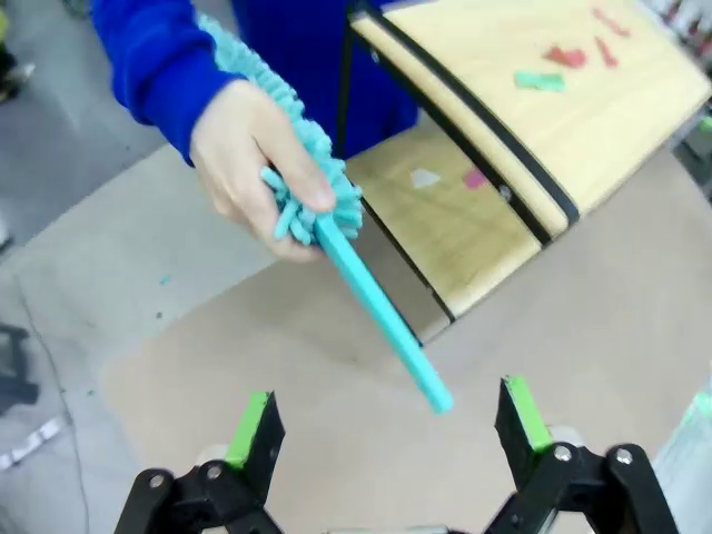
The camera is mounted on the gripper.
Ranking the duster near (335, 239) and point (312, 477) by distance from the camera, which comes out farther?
Probably point (312, 477).
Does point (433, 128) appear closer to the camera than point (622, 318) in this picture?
yes
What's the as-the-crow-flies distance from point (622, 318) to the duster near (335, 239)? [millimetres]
Just about 558 mm.
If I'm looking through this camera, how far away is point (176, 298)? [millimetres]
Somewhere near 1438 mm.
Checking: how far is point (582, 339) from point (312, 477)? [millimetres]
They're about 436 mm apart.
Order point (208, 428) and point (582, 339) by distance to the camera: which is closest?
Point (208, 428) is nearer.
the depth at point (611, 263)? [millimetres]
I'd say 600 mm.
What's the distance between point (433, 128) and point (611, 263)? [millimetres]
roughly 406 mm
